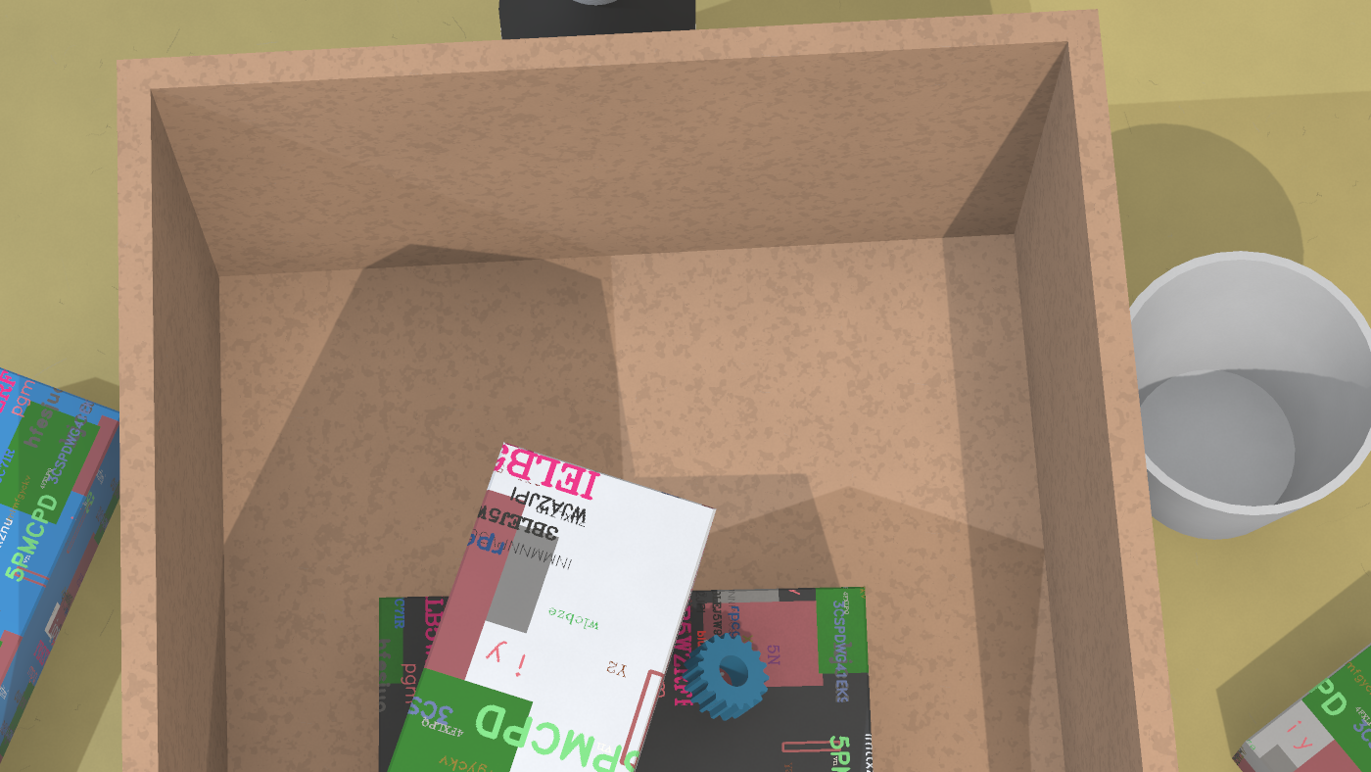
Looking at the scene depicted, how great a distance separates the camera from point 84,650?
1146 mm

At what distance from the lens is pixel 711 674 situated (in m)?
1.056

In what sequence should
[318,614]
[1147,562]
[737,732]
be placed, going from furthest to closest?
[318,614], [737,732], [1147,562]

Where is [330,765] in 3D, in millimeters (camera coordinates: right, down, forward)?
(-119, 127, 1131)

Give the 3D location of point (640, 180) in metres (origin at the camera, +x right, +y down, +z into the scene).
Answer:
(-0.015, -0.068, 1.122)

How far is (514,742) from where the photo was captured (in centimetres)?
98.6

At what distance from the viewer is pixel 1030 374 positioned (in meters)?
1.166

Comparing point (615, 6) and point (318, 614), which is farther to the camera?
point (318, 614)

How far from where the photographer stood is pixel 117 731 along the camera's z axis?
113.7cm

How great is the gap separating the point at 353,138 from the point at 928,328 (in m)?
0.226

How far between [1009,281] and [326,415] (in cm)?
24.3

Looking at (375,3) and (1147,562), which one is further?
(375,3)

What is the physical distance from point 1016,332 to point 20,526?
34.7 centimetres

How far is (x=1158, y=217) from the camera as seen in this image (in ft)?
3.927

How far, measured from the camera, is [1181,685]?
114.4cm

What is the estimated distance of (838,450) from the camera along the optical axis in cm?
116.6

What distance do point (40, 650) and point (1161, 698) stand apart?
1.273ft
